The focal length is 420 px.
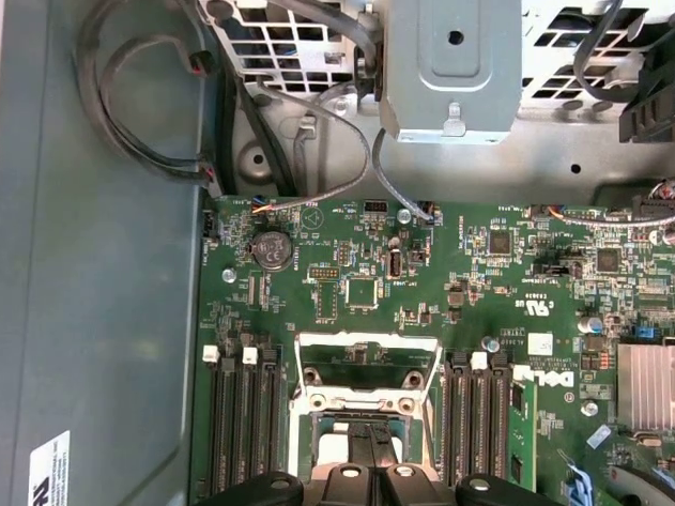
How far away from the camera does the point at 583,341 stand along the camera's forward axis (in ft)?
0.734

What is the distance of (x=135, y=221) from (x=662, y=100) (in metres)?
0.212

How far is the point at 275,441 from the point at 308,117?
18.2 centimetres

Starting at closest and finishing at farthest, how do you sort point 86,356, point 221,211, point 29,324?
point 29,324 → point 86,356 → point 221,211

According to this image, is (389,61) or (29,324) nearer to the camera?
(29,324)

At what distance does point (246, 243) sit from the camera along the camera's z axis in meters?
0.230

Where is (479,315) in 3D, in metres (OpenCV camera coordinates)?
(0.077, 0.033, 0.227)

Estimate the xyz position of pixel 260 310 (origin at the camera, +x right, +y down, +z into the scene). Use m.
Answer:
(-0.042, 0.032, 0.230)

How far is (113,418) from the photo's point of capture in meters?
0.155

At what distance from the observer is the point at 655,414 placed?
20.9 cm

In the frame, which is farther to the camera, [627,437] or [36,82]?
[627,437]

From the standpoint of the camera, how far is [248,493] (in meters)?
0.090

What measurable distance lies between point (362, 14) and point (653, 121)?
0.407ft

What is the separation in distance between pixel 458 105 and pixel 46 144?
0.131m

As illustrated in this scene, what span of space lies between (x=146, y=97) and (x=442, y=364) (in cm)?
18.8

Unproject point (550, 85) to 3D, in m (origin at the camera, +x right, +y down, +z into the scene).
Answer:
(0.113, -0.089, 0.224)

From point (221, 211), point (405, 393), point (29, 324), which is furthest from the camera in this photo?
point (221, 211)

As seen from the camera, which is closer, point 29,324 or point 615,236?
point 29,324

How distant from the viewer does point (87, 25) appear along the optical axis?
0.125m

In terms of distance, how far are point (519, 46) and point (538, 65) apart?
0.210 feet

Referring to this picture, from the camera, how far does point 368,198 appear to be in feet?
0.811

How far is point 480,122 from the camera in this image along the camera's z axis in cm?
15.1

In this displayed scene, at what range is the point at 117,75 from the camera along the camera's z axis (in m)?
0.147
